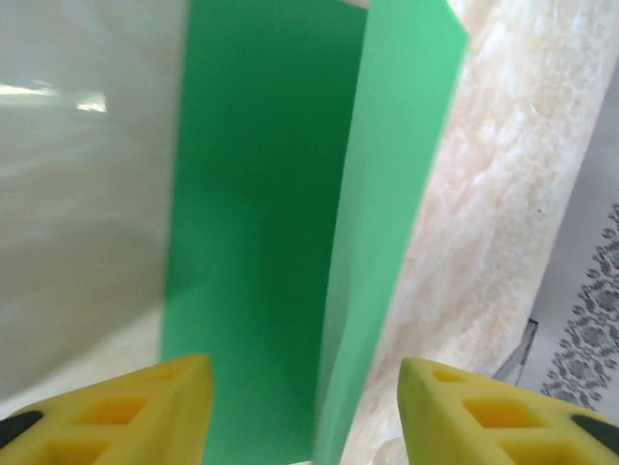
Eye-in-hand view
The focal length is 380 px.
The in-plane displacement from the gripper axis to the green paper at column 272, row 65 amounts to 1 cm left and 7 cm up.
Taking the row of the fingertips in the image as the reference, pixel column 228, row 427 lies below it.
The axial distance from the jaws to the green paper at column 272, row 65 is 5 cm.
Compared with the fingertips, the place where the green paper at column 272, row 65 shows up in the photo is higher.
